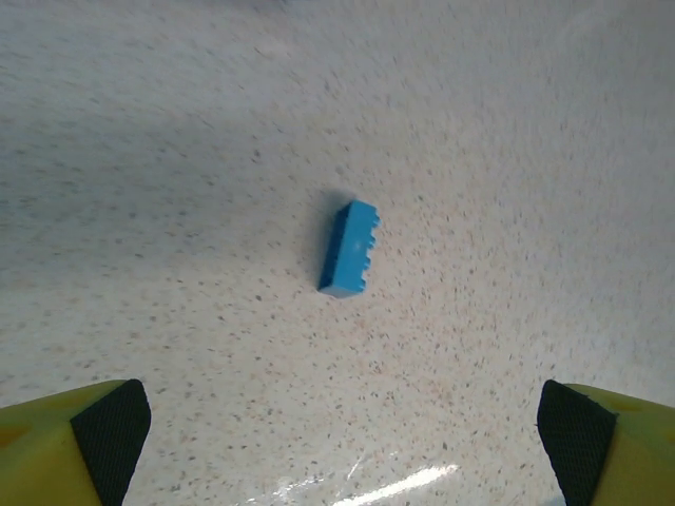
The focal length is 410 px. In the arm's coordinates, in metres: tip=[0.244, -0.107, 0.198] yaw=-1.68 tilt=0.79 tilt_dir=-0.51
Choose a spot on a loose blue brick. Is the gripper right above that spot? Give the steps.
Loose blue brick: at (350, 250)
Spot straight below the gripper: (238, 369)
Gap right in the image: about 0.064 m
Gap up in the image: about 0.077 m
Image right, in the arm's axes = (cos(yaw), sin(yaw)) = (cos(-1.68), sin(-1.68)) = (-0.109, -0.994)
Image up, in the arm's axes = (-sin(yaw), cos(yaw)) = (0.994, -0.109)
Move = gap right * image right + gap up * image up = 0.064 * (-0.109, -0.994) + 0.077 * (0.994, -0.109) = (0.070, -0.072) m
Target = tip + move = (0.244, -0.107) + (0.070, -0.072) = (0.314, -0.179) m
Length of the move = sqrt(0.070^2 + (-0.072)^2) = 0.100 m
Lined up (within 0.02 m)? 0.100 >= 0.02, so no
